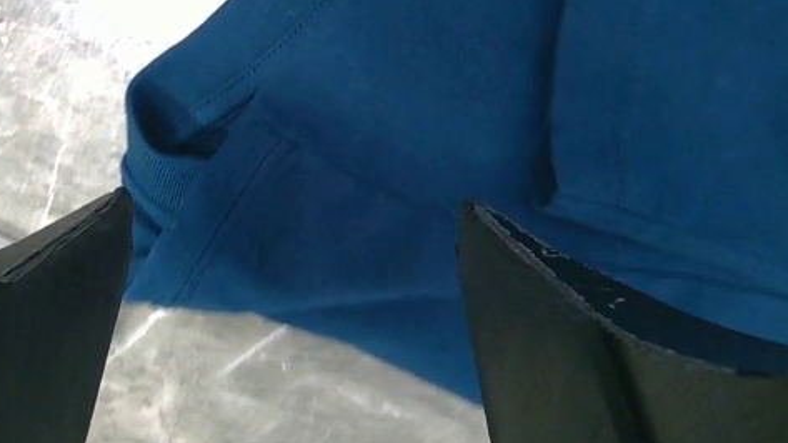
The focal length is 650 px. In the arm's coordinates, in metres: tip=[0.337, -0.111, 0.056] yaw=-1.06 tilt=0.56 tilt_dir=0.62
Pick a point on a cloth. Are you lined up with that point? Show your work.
Cloth: pixel (575, 20)
Spot straight below the gripper: (309, 153)
Gap right in the image ≈ 0.069 m
Gap up in the image ≈ 0.039 m
Image right, in the arm's axes = (cos(yaw), sin(yaw)) = (cos(-1.06), sin(-1.06)) = (0.489, -0.872)
Image up, in the arm's axes = (-sin(yaw), cos(yaw)) = (0.872, 0.489)
Move = gap right × image right + gap up × image up = 0.069 × (0.489, -0.872) + 0.039 × (0.872, 0.489) = (0.068, -0.041) m
Goal = tip + move = (0.337, -0.111) + (0.068, -0.041) = (0.405, -0.152) m
Distance to move = √(0.068² + (-0.041)²) = 0.079 m
Lined up (within 0.02 m)? 0.079 ≥ 0.02, so no
